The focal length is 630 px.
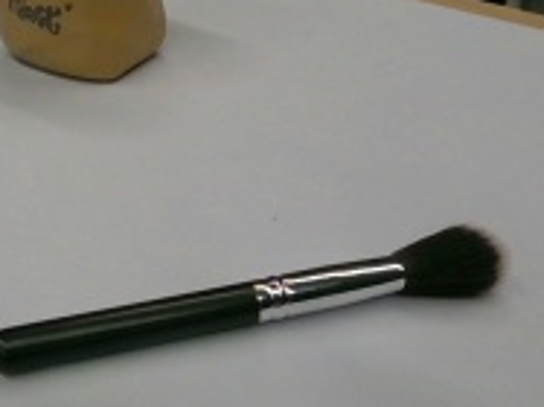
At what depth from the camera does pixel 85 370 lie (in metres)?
0.17

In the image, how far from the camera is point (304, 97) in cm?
30.7

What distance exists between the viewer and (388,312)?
0.20 metres

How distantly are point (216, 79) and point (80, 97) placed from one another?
68mm

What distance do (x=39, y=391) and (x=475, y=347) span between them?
0.12 metres

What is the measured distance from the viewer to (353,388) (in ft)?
0.57

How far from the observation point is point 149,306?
6.87 inches

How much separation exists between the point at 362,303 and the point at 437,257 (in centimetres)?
2.7

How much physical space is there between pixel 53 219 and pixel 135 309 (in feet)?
0.21

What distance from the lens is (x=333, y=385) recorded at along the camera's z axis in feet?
0.58

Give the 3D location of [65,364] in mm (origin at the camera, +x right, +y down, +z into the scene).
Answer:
(-57, 44, 171)

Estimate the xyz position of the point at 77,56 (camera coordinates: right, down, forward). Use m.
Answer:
(-0.092, -0.069, 0.290)

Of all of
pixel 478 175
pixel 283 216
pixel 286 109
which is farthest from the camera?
pixel 286 109

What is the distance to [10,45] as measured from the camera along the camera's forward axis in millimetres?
305

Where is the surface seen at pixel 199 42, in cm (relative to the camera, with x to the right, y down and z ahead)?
(-4.1, -9.1, 34.9)

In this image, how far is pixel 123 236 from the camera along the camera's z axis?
8.48 inches

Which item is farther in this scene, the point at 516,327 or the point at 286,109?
the point at 286,109

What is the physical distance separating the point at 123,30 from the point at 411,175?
0.484 ft

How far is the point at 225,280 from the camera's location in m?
0.20

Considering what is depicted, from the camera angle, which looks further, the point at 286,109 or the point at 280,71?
the point at 280,71

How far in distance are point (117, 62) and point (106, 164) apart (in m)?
0.07

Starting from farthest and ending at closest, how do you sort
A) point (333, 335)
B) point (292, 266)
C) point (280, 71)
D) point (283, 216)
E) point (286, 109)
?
1. point (280, 71)
2. point (286, 109)
3. point (283, 216)
4. point (292, 266)
5. point (333, 335)

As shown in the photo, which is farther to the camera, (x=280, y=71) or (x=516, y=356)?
(x=280, y=71)
